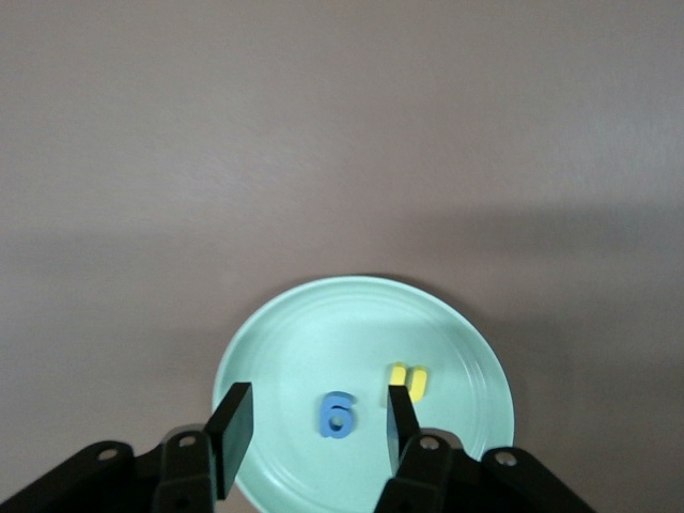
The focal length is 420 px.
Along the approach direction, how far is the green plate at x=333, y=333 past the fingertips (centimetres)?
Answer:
12.7
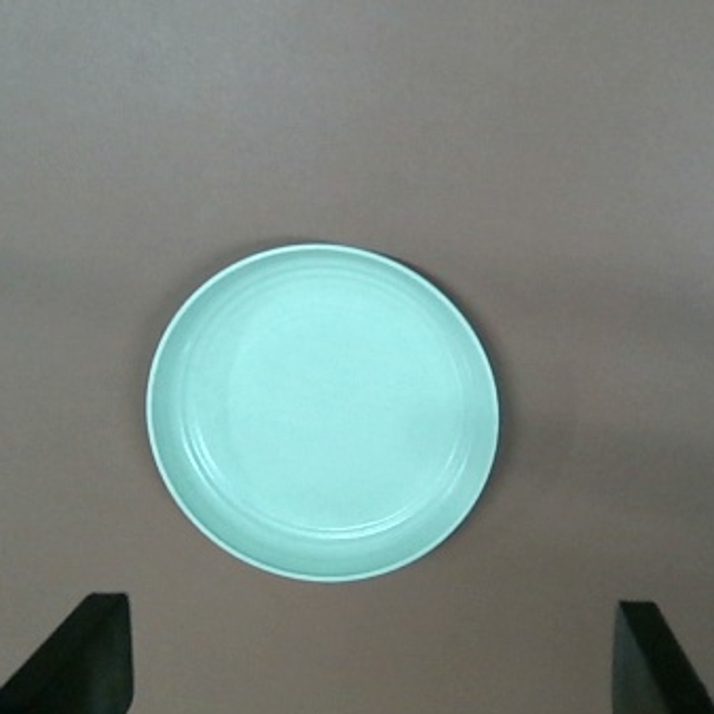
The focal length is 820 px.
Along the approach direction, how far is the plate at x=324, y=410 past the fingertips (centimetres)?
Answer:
31.9
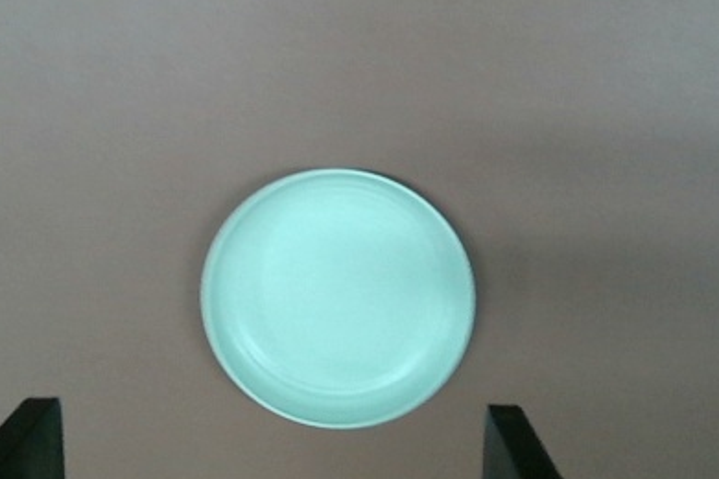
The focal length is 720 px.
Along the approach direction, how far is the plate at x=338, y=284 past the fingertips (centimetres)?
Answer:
37.9
